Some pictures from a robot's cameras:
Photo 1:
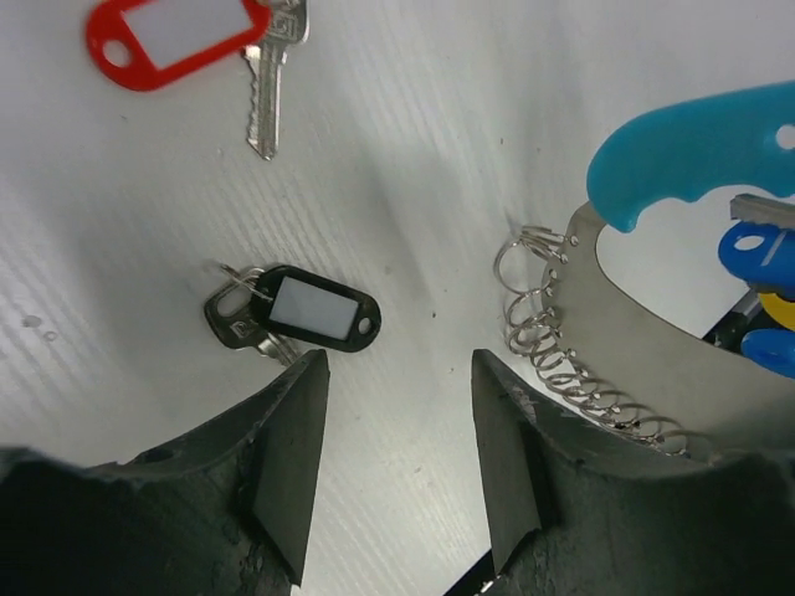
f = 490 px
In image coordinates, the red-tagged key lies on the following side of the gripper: left.
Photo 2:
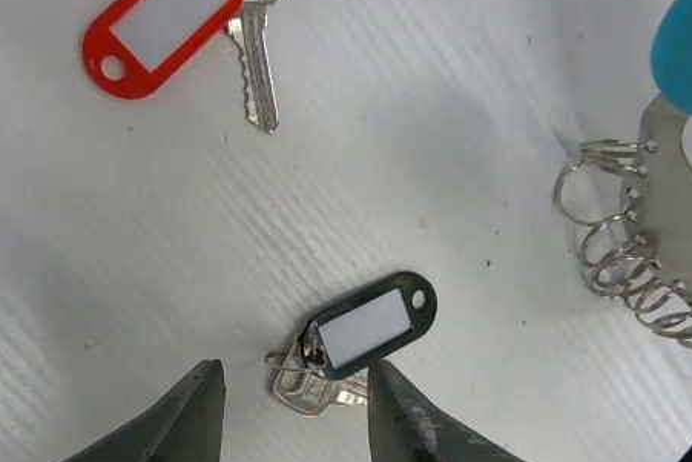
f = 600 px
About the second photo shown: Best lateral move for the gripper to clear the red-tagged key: right.
